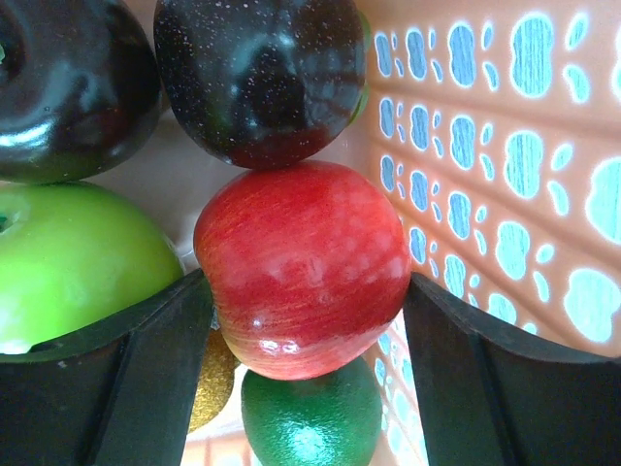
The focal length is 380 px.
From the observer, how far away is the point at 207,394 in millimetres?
161

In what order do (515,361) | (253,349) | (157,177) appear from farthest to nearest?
(157,177) → (253,349) → (515,361)

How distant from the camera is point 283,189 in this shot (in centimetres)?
12.4

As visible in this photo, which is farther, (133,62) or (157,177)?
(157,177)

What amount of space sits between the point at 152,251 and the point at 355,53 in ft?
0.290

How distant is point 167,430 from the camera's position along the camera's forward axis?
100 millimetres

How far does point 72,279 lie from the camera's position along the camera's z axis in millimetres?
106

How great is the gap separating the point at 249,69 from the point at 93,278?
0.073 metres

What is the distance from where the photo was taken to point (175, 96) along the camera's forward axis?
0.362 ft

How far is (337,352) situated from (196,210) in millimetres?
94

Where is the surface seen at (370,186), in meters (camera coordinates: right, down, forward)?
(0.021, -0.017, 0.135)

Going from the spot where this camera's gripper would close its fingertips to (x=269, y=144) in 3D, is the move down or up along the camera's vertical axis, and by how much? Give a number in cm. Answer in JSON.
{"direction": "up", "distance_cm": 4.4}

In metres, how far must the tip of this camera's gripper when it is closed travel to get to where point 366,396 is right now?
0.068

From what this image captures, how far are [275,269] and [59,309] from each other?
0.061 metres

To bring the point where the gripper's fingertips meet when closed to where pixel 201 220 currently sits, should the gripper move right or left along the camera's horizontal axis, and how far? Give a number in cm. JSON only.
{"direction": "left", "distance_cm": 3.7}

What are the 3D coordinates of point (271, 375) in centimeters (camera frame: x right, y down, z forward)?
(-1.3, 4.8, 12.9)

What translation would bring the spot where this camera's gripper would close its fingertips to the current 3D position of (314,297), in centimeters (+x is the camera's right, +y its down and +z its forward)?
(0.3, 0.2, -3.5)

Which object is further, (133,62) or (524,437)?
(133,62)

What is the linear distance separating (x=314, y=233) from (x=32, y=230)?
81 millimetres

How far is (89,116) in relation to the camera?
10.2cm

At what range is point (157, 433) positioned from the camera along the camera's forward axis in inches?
3.68

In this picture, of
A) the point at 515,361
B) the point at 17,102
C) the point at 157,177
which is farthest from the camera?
the point at 157,177

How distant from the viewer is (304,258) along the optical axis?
116 millimetres

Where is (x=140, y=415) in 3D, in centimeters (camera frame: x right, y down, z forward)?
(-3.8, 4.0, 8.4)

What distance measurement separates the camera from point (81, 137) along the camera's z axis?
0.104 metres

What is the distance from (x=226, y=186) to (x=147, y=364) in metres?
0.069

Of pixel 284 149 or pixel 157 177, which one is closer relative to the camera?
pixel 284 149
